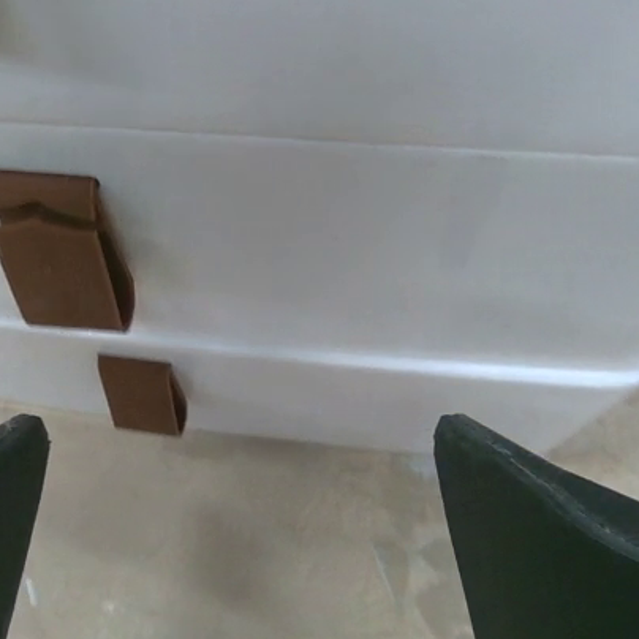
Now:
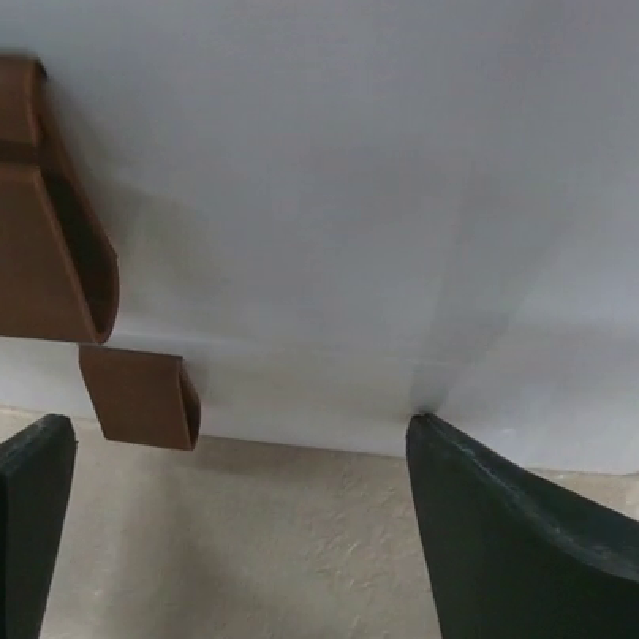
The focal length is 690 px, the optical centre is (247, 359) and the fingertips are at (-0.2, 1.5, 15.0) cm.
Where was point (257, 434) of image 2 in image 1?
[239, 428]
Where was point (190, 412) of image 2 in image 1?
[178, 408]
